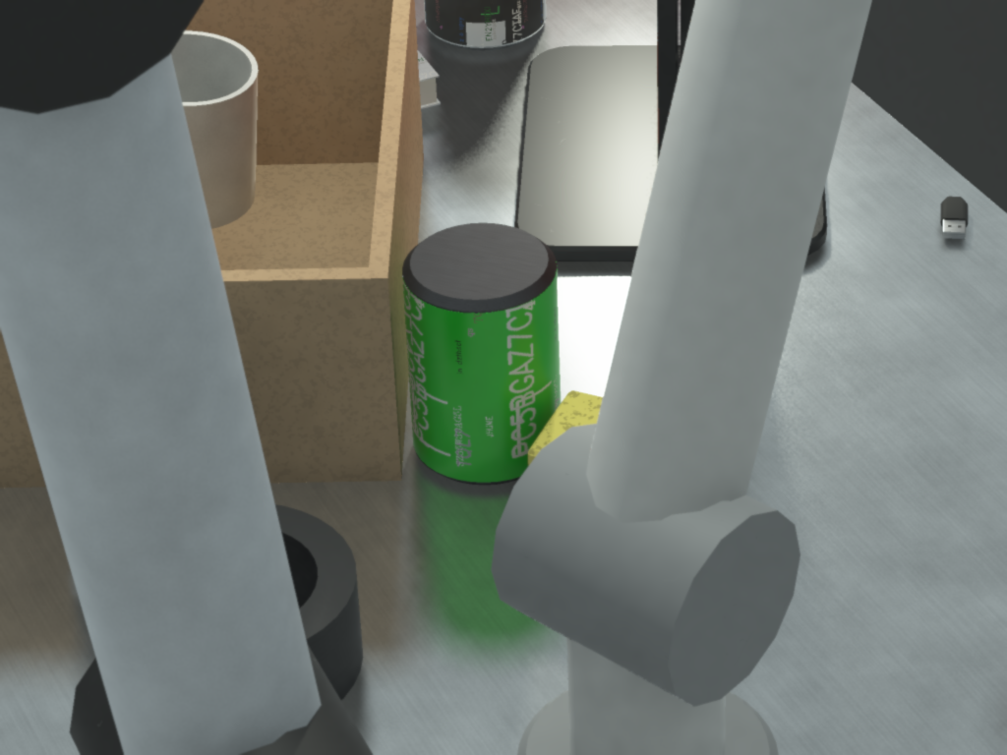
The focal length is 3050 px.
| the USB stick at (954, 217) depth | 166 cm |
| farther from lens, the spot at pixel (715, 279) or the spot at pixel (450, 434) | The spot at pixel (450, 434) |
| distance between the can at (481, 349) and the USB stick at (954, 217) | 34 cm |
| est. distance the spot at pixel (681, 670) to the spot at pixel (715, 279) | 15 cm |
